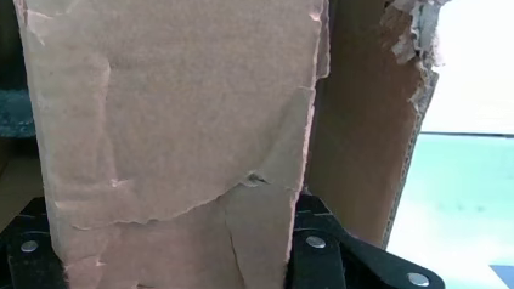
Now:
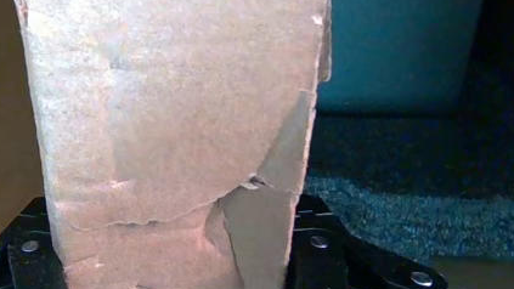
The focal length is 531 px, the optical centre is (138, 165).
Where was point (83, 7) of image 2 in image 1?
moved
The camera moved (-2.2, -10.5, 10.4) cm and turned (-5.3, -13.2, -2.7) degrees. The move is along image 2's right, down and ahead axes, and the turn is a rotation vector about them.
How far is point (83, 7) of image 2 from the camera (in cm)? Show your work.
In image 1: it moved, so can't triangulate
Estimated depth ≈ 9.3 cm
